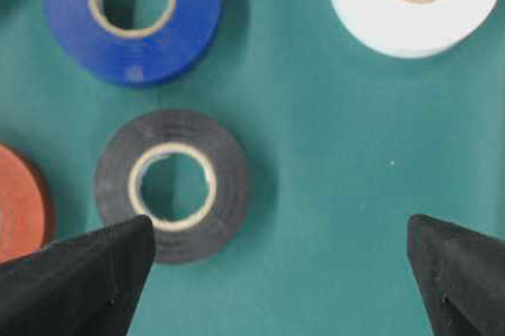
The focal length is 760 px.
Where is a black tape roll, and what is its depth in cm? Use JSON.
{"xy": [161, 134], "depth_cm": 31.8}
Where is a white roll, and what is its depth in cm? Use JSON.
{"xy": [402, 26], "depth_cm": 32.0}
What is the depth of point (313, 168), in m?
0.337
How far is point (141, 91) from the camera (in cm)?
33.4
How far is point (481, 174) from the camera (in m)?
0.341
